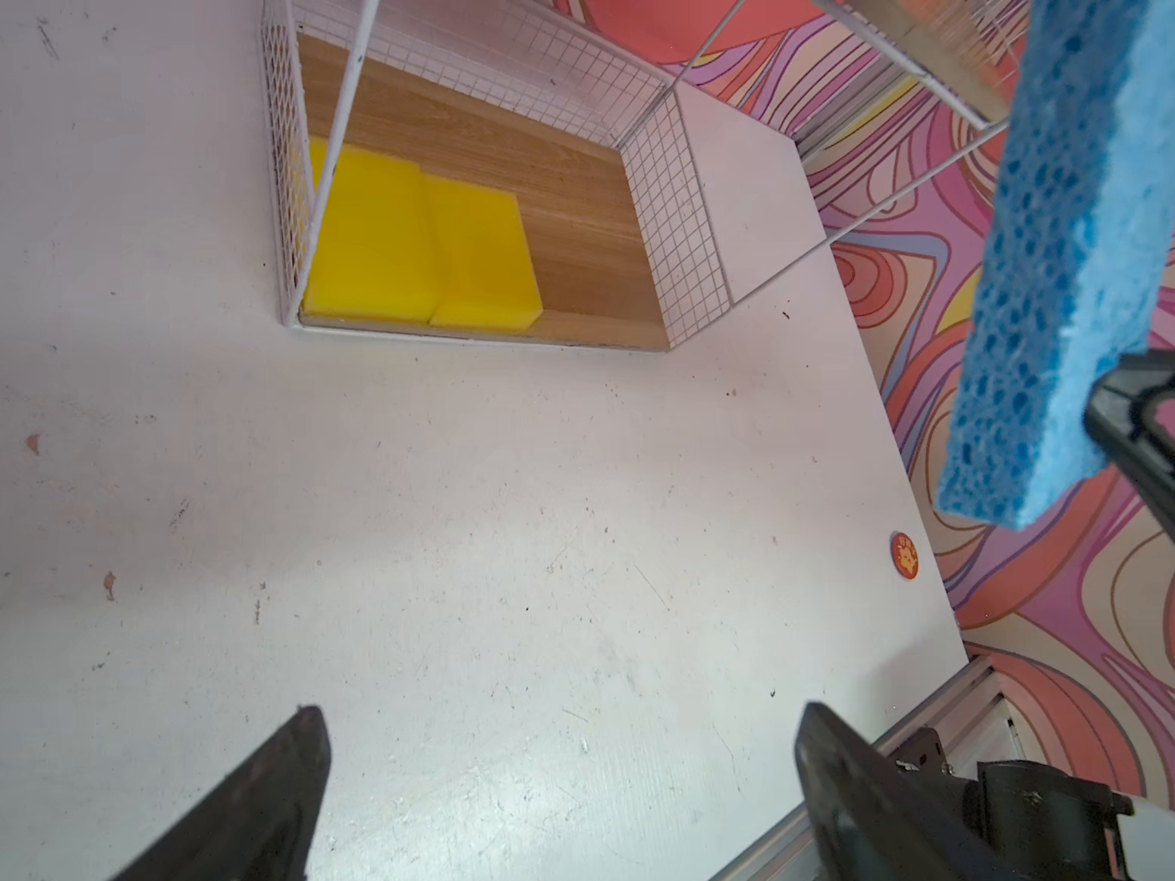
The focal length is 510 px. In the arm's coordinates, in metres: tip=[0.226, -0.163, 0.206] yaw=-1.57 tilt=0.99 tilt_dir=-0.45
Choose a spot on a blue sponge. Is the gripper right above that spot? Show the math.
Blue sponge: at (1121, 58)
Going straight down, the gripper lands at: (330, 698)
Gap right in the image ≈ 0.065 m
Gap up in the image ≈ 0.111 m
Image right, in the arm's axes = (cos(yaw), sin(yaw)) = (cos(-1.57), sin(-1.57)) = (0.001, -1.000)
Image up, in the arm's axes = (-sin(yaw), cos(yaw)) = (1.000, 0.001)
Move = gap right × image right + gap up × image up = 0.065 × (0.001, -1.000) + 0.111 × (1.000, 0.001) = (0.111, -0.065) m
New position = tip + move = (0.226, -0.163) + (0.111, -0.065) = (0.337, -0.228) m
Distance to move = √(0.111² + (-0.065)²) = 0.129 m
Lined up (within 0.02 m)? 0.129 ≥ 0.02, so no
